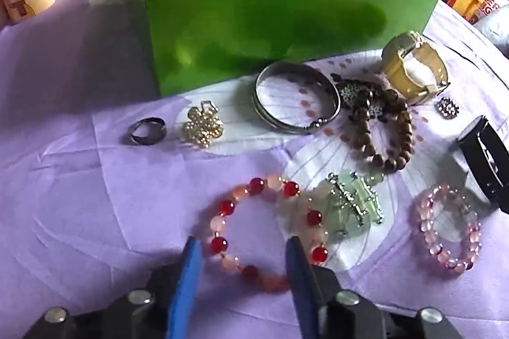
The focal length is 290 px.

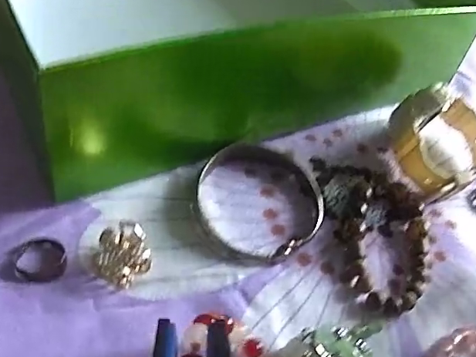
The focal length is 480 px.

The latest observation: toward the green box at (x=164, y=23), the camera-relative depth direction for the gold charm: farther
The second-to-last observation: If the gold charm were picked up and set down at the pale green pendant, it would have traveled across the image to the right.
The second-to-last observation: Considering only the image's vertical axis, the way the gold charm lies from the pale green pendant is up.
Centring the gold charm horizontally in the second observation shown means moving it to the right.
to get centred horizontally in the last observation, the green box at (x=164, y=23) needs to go right.
